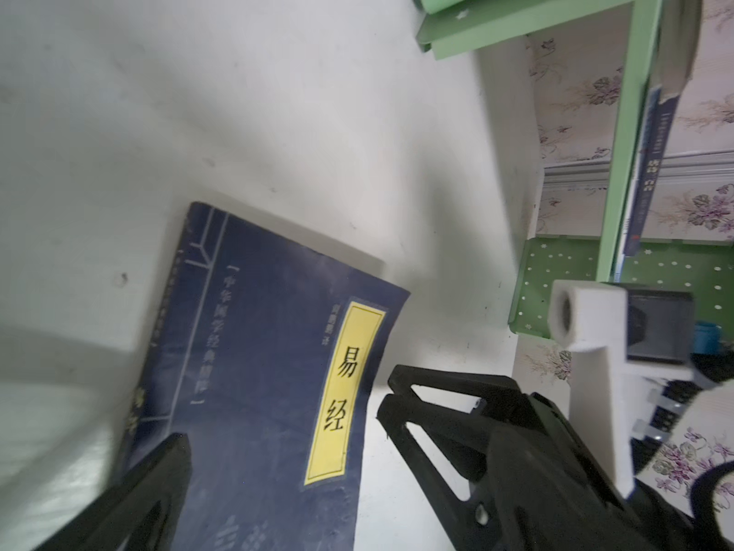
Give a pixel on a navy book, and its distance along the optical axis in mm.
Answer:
[260, 363], 128 mm

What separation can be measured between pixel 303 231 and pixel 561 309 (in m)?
0.137

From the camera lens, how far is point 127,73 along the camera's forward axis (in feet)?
0.275

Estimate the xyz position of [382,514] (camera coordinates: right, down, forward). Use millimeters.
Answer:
(12, 184, 258)

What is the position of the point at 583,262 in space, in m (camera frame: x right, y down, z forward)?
(0.388, -0.022, 0.595)

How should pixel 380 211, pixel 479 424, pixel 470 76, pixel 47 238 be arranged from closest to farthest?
pixel 47 238 → pixel 479 424 → pixel 380 211 → pixel 470 76

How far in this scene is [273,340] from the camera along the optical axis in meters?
0.132

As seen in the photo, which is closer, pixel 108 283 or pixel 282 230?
pixel 108 283

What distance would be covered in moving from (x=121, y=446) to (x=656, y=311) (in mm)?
214

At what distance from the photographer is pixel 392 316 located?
197mm

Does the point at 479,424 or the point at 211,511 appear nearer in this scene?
the point at 211,511

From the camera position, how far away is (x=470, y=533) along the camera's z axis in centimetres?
15.0

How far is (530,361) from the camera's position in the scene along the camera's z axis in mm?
759

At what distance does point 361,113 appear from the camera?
173mm

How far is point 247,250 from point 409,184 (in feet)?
0.484

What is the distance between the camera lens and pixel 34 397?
78 mm

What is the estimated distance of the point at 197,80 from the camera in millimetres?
99

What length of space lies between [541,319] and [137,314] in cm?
62.0
